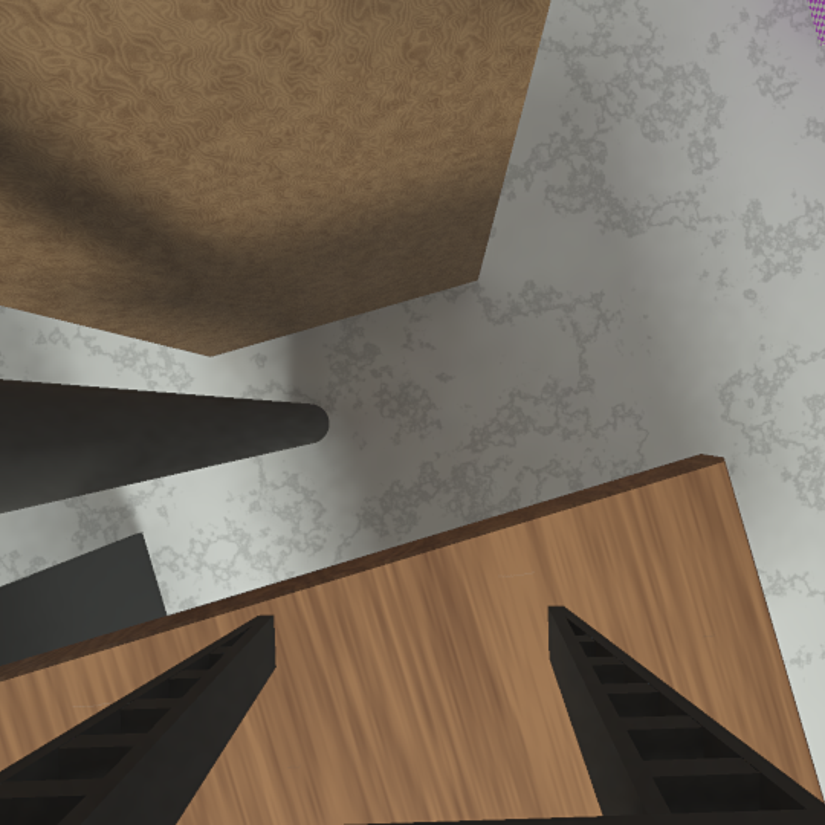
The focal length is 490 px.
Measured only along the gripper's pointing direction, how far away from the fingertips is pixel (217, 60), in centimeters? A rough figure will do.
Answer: 20 centimeters.
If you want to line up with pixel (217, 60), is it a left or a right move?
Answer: Left.
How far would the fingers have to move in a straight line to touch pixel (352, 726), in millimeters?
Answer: 197 millimeters.
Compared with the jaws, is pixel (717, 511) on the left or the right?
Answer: Right.
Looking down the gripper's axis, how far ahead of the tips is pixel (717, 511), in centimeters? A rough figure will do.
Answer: 16 centimeters.
